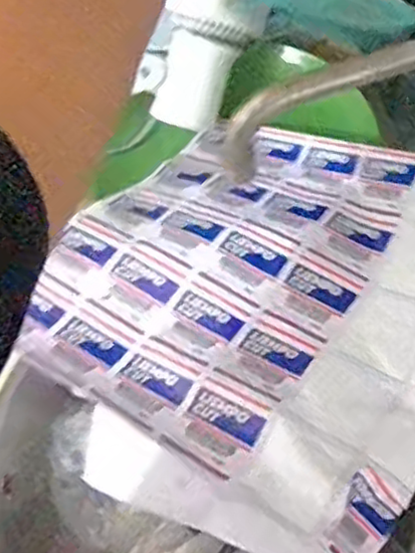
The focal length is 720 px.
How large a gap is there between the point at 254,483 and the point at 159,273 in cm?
17.0

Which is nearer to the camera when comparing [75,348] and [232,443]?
[232,443]

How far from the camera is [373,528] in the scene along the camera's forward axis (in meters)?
0.429

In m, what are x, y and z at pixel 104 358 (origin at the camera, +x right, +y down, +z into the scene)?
(-0.067, 0.053, 0.506)

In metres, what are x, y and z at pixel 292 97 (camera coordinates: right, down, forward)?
(0.049, -0.105, 0.411)

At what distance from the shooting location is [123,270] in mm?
534

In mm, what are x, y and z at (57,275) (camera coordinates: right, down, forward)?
(-104, -2, 536)

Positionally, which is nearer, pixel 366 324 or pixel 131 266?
pixel 366 324

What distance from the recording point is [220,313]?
508 mm

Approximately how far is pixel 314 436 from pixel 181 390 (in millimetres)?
92

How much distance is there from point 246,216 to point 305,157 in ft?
0.262

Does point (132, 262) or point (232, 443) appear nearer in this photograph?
point (232, 443)

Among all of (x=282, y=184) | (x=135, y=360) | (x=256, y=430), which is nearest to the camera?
(x=256, y=430)

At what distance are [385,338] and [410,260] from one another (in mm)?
60

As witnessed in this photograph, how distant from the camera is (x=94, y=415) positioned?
532 millimetres

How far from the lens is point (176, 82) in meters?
0.613

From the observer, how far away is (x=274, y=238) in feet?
1.729

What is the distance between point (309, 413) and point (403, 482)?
0.067 meters

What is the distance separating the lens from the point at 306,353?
477 millimetres

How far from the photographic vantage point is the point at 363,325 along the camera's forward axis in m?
0.476

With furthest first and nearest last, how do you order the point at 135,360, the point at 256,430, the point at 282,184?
the point at 282,184, the point at 135,360, the point at 256,430

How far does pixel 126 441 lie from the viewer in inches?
20.23

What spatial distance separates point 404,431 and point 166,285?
0.632ft
